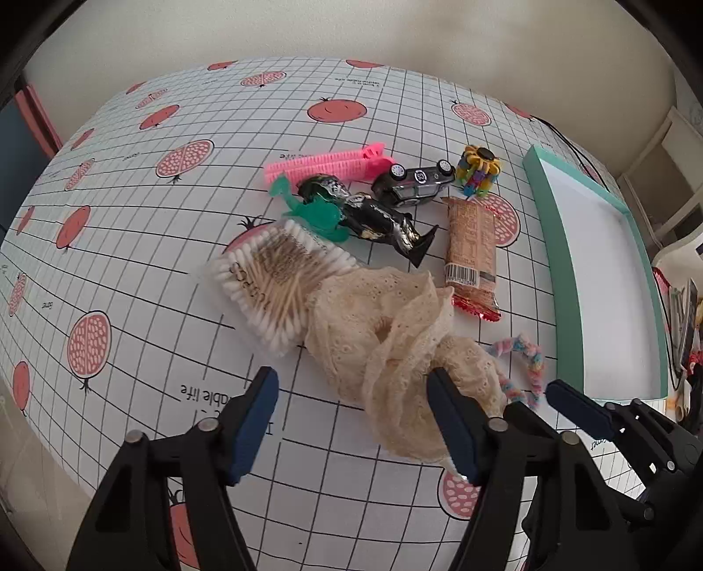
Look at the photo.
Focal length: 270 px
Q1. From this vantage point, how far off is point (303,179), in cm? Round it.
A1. 18 centimeters

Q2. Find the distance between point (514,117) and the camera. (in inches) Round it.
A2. 12 inches

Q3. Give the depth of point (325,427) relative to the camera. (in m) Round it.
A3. 0.15 meters

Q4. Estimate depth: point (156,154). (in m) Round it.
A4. 0.23 meters

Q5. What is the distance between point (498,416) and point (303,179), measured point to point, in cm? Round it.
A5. 20 centimeters

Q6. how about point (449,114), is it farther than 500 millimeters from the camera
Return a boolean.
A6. False

